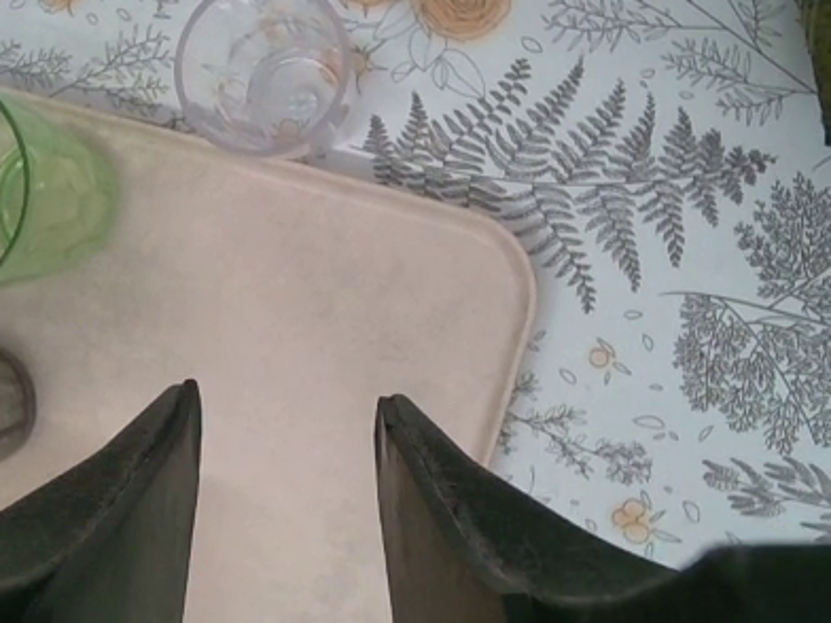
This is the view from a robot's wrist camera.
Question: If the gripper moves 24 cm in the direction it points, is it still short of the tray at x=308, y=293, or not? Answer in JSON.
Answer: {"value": false}

